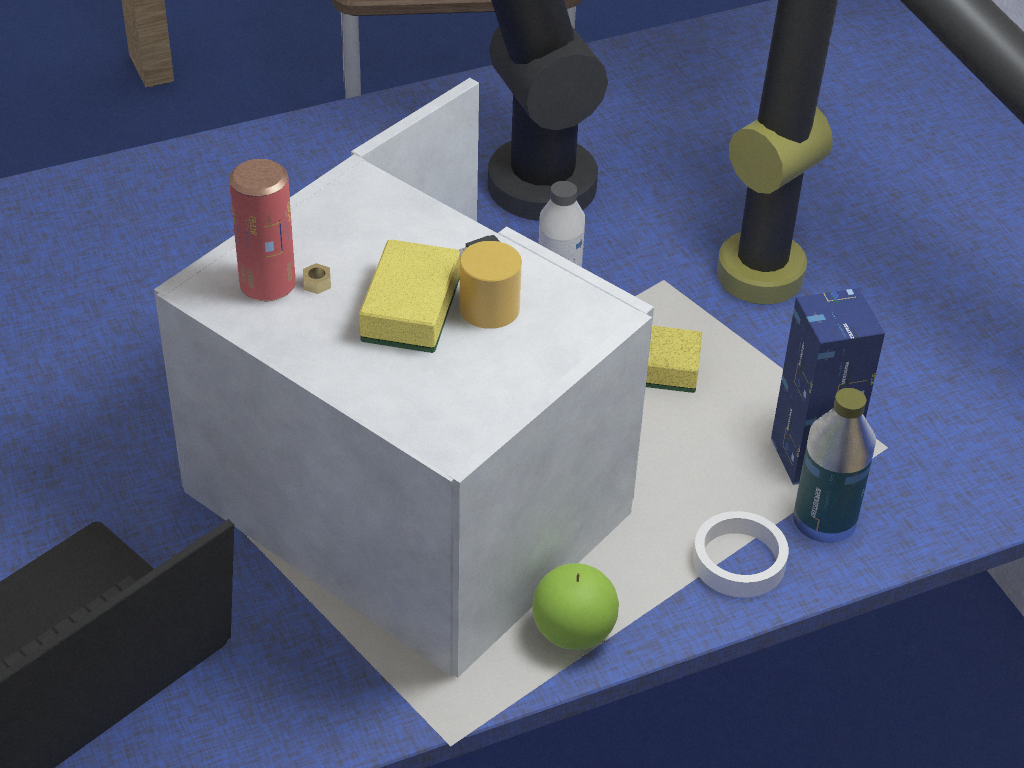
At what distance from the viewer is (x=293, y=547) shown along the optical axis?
1.87 meters

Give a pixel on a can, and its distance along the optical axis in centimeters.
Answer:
(263, 229), 169.7 centimeters

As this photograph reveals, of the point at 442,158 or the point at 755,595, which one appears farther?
the point at 442,158

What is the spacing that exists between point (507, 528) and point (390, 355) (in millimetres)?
193

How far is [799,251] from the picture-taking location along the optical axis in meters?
2.21

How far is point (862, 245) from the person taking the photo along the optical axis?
89.62 inches

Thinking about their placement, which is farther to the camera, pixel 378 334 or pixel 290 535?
pixel 290 535

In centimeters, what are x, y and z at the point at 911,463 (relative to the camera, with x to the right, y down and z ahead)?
(43.1, 8.6, 201.7)

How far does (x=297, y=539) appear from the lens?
1.85m

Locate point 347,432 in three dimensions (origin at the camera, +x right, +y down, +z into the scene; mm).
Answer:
(-147, 43, 1674)

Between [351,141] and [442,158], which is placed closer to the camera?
[442,158]

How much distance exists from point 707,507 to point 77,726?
68.1cm

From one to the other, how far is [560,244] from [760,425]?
31.5 cm

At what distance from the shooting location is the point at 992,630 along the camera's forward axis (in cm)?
284.5

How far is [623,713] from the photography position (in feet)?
8.91

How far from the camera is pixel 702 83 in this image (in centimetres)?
251.0

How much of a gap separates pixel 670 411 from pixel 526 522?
0.36 meters

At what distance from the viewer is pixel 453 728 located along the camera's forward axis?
175.5 cm
